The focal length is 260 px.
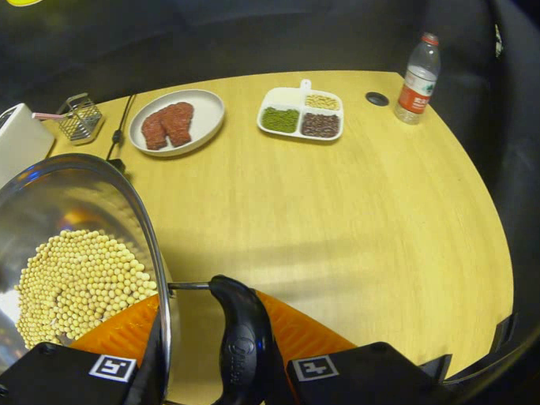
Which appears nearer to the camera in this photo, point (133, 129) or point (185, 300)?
point (185, 300)

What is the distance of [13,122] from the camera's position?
317 mm

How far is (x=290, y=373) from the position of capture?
0.227ft

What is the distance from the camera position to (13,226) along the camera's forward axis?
16.1cm

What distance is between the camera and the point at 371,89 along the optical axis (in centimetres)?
53.2

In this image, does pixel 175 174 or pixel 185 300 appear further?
pixel 175 174

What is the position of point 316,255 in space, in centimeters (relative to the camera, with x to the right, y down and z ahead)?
(6.3, 7.8, 32.5)

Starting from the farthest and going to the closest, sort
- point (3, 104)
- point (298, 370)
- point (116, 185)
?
1. point (3, 104)
2. point (116, 185)
3. point (298, 370)

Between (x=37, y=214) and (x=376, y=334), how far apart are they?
41.6cm

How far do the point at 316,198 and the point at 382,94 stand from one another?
380 millimetres

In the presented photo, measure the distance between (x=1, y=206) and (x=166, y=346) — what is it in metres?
0.24

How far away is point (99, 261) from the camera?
0.18m

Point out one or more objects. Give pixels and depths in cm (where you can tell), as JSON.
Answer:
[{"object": "pot", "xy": [45, 208], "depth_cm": 17.6}, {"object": "water bottle", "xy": [415, 88]}]

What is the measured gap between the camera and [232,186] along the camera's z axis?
391mm

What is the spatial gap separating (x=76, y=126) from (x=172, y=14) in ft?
1.26

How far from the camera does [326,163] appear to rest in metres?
0.41

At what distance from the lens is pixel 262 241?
339 mm

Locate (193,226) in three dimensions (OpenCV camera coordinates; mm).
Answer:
(-111, 42, 355)
